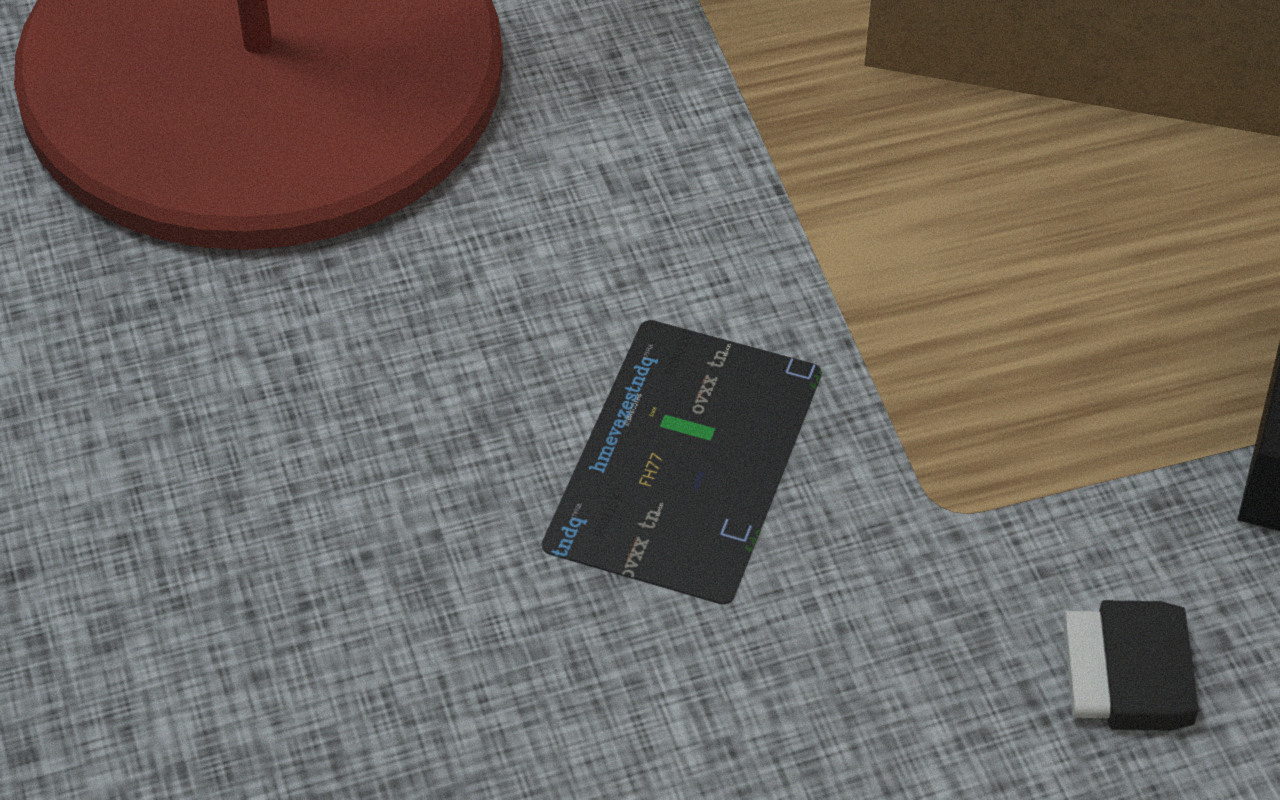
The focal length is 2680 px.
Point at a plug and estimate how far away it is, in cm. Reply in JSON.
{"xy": [1131, 665], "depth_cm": 68.4}
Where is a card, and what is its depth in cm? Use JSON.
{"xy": [683, 462], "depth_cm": 73.3}
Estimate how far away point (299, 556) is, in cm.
71.4
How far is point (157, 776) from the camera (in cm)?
67.2
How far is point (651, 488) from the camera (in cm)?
72.8
